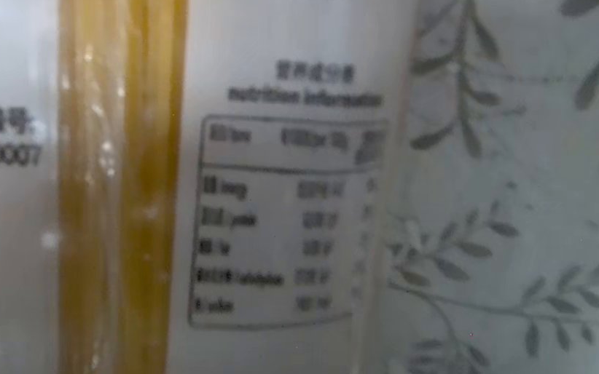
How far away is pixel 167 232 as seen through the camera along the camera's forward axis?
0.07 m

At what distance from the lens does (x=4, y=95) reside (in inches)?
2.16

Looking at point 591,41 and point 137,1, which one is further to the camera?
point 591,41

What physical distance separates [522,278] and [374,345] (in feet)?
0.10

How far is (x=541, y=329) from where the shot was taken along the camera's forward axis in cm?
11.3

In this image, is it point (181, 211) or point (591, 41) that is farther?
point (591, 41)

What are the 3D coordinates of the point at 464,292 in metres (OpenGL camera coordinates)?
(0.032, -0.019, -0.109)

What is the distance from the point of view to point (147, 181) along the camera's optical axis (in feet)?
0.21

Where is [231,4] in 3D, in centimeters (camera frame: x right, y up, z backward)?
(-0.9, 2.2, -6.2)

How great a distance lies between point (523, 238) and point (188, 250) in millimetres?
69

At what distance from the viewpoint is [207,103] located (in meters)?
0.07

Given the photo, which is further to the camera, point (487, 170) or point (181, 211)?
point (487, 170)

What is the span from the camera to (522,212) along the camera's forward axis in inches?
4.13

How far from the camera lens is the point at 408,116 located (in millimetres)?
97

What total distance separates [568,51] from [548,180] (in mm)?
23

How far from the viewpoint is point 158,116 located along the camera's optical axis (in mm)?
62

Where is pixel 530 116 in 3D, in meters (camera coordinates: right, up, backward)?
(0.041, 0.013, -0.099)

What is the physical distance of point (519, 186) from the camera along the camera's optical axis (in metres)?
0.10

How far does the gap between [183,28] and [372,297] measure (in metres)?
0.07
